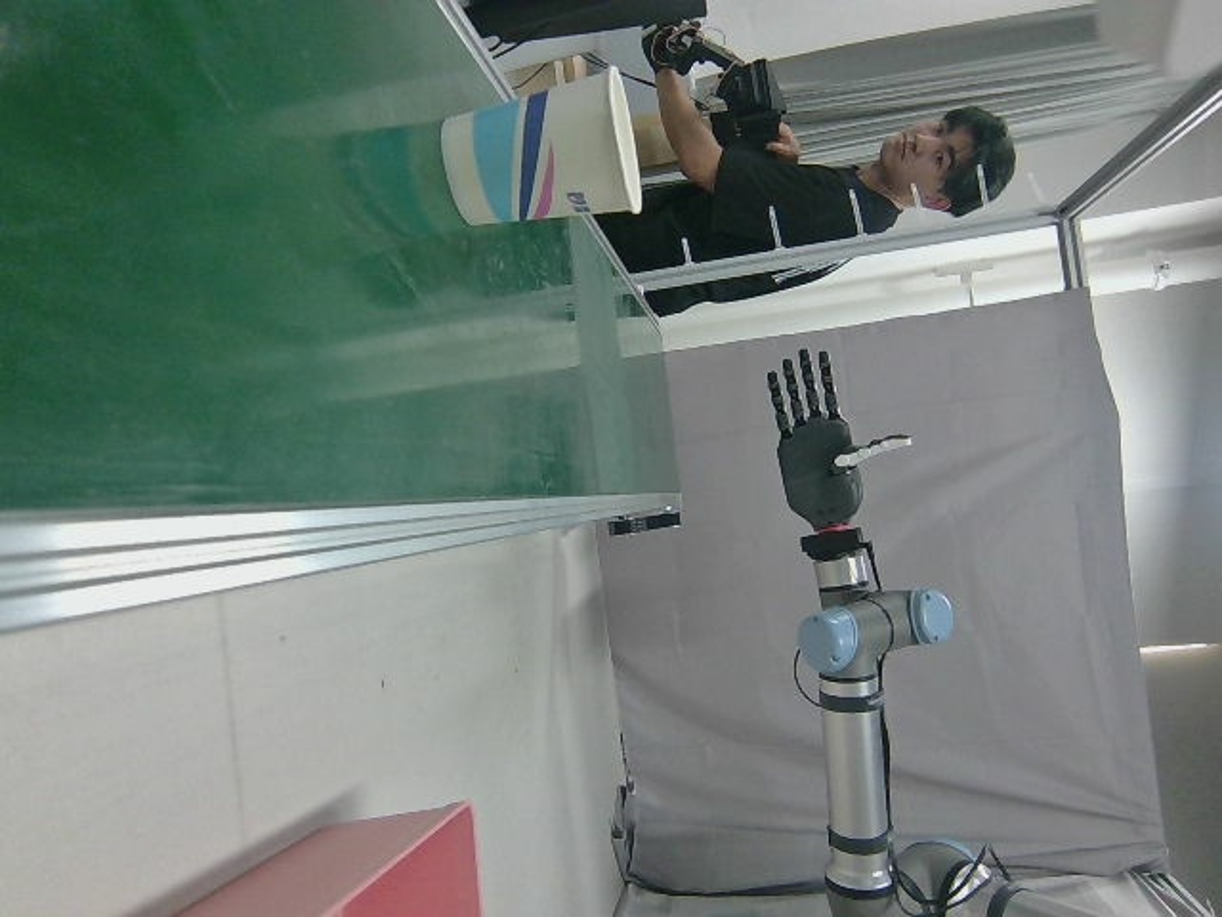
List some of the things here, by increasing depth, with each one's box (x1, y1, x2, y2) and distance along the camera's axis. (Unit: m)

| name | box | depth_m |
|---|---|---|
| striped paper cup | [441, 67, 642, 225] | 0.403 |
| red box | [181, 802, 481, 917] | 0.608 |

